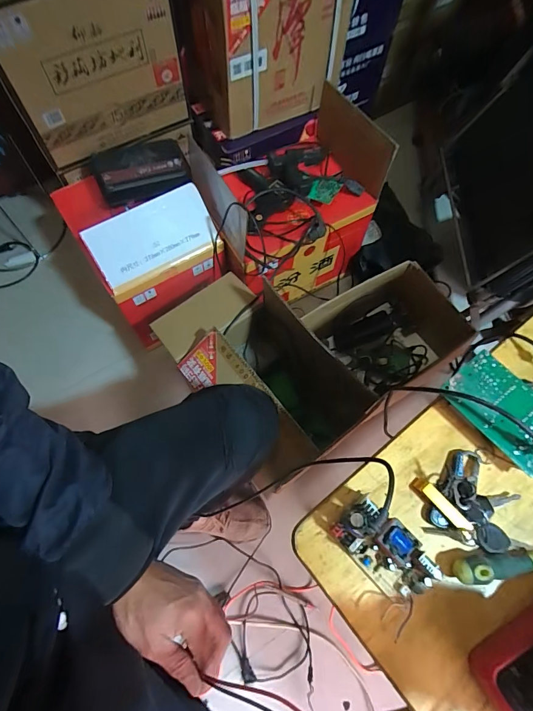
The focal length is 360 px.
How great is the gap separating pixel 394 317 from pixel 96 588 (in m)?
0.915

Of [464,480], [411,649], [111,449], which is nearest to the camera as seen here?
[411,649]

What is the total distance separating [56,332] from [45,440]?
81.3cm

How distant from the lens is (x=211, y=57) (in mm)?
816

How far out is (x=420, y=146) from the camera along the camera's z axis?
50.23 inches

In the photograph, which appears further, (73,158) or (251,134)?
(251,134)

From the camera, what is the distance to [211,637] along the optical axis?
0.363 meters

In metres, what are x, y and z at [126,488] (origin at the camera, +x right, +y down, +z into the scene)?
(-0.166, 0.157, 0.416)

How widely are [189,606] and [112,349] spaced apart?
835 mm

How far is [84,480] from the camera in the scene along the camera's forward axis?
363mm

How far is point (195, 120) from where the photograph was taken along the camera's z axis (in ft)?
3.180

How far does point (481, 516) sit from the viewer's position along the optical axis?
1.203ft

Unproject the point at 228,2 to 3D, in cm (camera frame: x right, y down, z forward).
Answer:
(-7.1, -63.0, 67.3)

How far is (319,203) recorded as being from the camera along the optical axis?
89.8cm

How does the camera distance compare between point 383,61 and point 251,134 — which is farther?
point 383,61

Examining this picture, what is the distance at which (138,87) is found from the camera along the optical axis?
833 mm

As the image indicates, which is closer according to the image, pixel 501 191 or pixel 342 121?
pixel 342 121

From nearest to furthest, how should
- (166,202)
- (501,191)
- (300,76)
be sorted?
(166,202) → (300,76) → (501,191)

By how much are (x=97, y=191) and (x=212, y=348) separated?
0.489 metres

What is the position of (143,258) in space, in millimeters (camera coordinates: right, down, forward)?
(-272, -211, 794)

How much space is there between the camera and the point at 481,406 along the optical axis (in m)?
0.397

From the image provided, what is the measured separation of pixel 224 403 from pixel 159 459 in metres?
0.108

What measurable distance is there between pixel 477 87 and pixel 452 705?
1.298 metres
